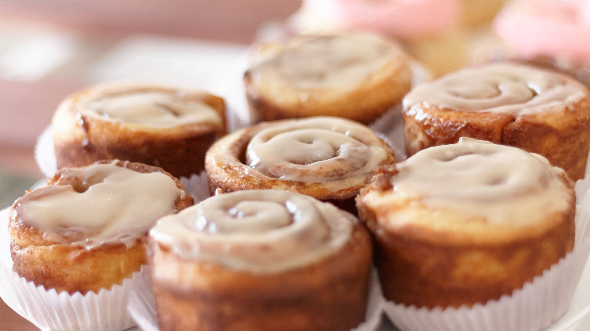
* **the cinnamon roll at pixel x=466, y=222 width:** 0.070 metres.
